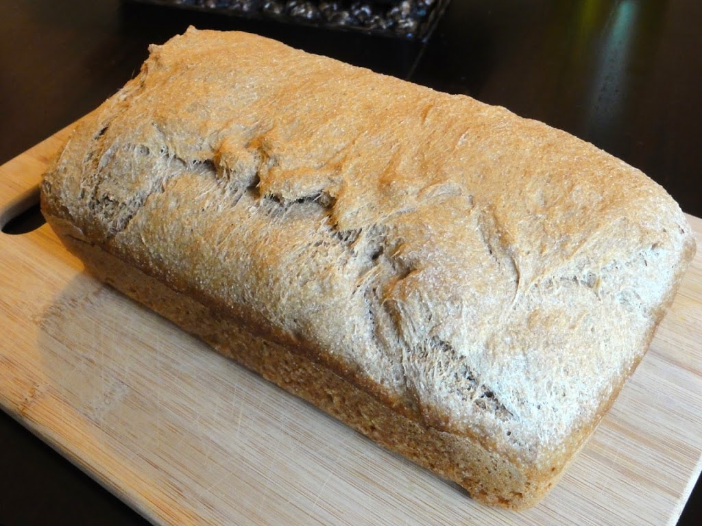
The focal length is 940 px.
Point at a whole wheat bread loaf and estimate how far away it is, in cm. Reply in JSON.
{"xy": [376, 251], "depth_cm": 31.5}
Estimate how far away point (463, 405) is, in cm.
29.4
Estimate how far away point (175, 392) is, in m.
0.35
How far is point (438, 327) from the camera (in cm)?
29.5
